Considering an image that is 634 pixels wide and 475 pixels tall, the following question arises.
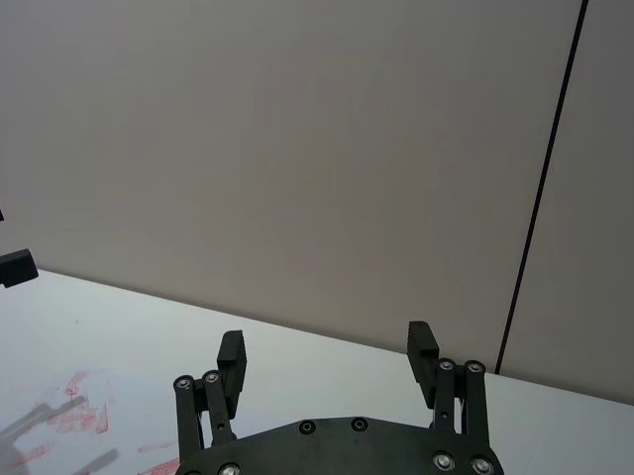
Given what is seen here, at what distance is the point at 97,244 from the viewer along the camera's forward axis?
0.573 meters

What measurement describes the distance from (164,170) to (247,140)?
0.415 feet

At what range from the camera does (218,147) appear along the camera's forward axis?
44.0 centimetres

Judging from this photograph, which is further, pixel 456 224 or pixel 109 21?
pixel 109 21

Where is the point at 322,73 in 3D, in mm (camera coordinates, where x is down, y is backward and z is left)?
(-156, -368, -7)

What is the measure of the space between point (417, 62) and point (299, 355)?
325 mm

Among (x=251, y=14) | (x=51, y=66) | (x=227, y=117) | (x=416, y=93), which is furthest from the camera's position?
(x=51, y=66)

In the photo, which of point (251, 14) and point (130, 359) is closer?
point (251, 14)

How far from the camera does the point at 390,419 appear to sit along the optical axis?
0.366m

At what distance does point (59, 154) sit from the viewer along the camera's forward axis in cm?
53.1

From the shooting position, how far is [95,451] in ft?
1.079

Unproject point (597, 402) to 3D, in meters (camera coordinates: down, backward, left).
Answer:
(0.162, -0.381, -0.278)

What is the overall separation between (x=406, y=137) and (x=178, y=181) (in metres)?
0.278

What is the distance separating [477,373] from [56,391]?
0.420m

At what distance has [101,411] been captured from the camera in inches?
14.50

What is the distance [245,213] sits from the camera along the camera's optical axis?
0.461 meters

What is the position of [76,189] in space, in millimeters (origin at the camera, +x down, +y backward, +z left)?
(-68, -546, 336)

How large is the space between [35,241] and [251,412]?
49.0 centimetres

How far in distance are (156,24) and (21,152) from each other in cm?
31.4

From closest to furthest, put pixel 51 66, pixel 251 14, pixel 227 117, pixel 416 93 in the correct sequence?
1. pixel 416 93
2. pixel 251 14
3. pixel 227 117
4. pixel 51 66

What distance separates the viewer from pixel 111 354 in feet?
1.446

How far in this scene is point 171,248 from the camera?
1.721ft

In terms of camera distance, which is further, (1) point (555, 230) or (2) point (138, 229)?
(2) point (138, 229)
